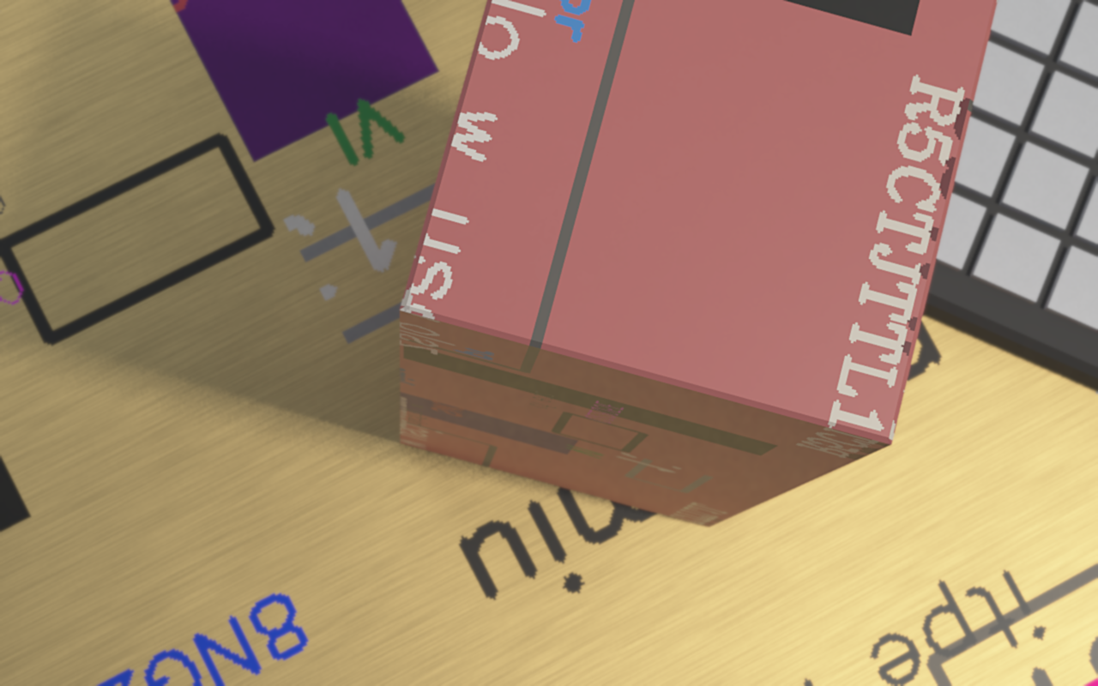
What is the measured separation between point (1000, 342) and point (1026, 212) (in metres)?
0.032

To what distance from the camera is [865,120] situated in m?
0.315

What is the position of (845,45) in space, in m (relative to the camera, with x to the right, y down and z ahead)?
(0.045, -0.045, 0.317)

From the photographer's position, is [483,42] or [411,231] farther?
[411,231]

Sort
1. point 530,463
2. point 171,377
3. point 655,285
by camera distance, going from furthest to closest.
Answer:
1. point 171,377
2. point 530,463
3. point 655,285

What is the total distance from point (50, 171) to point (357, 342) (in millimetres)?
83

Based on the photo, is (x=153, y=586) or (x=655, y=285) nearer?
(x=655, y=285)

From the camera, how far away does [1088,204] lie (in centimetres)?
49.3

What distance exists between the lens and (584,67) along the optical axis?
0.313m

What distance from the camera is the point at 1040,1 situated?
1.640 ft

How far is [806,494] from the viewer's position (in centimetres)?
49.5

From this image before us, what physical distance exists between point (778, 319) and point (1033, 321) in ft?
0.650

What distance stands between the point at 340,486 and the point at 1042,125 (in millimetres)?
186

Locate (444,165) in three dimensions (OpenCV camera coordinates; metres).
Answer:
(-0.015, -0.026, 0.310)

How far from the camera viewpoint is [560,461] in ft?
1.446

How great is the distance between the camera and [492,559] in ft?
1.600

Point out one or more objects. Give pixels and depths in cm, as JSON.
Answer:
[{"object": "box", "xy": [685, 242], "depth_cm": 31.0}]

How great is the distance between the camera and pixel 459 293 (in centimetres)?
30.7
